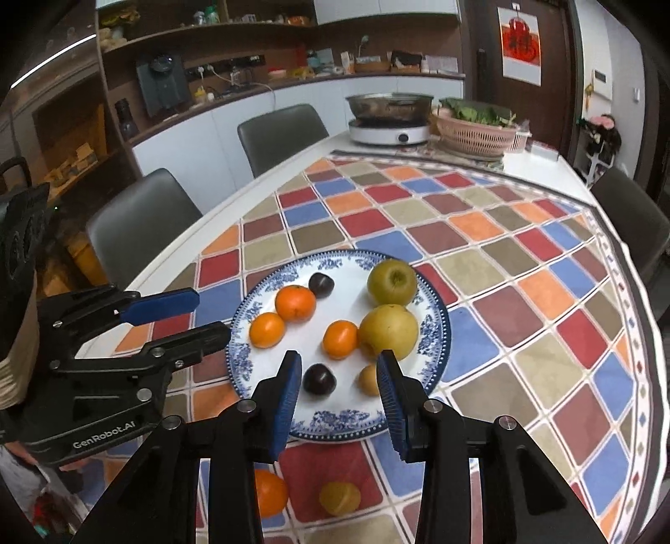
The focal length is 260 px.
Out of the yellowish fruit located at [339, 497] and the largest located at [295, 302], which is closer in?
the yellowish fruit
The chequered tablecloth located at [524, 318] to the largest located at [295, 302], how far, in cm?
23.9cm
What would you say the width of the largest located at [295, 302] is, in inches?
1.6in
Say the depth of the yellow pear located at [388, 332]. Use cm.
19.2cm
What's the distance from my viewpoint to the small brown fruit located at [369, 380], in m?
0.188m
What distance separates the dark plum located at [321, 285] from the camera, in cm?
26.7cm
